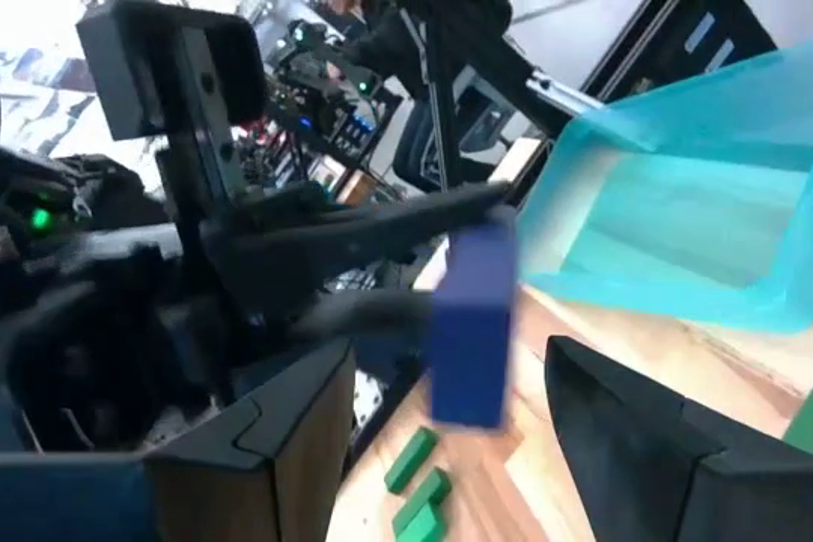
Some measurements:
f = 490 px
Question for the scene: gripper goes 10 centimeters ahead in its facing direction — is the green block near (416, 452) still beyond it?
yes
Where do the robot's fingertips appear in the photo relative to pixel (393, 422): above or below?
above
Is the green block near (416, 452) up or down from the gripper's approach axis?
down
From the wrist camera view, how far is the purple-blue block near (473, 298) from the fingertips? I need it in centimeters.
2.6 centimeters
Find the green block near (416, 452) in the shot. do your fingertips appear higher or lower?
higher
